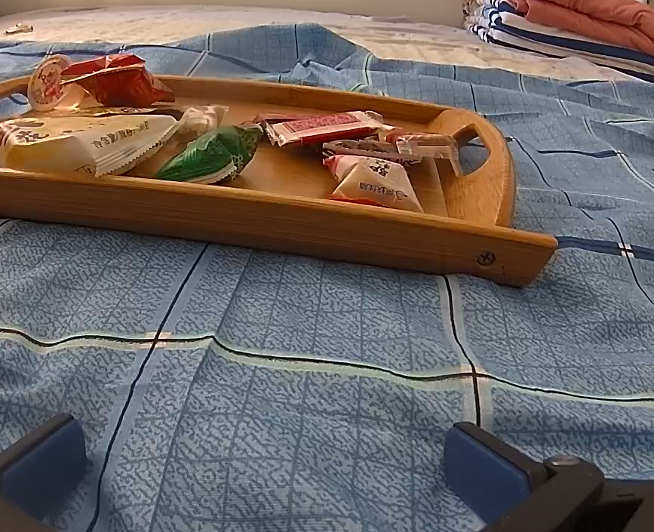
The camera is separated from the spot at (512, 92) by 554 mm.
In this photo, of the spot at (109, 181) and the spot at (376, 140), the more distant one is the spot at (376, 140).
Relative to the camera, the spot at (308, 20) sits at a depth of 1273 mm.
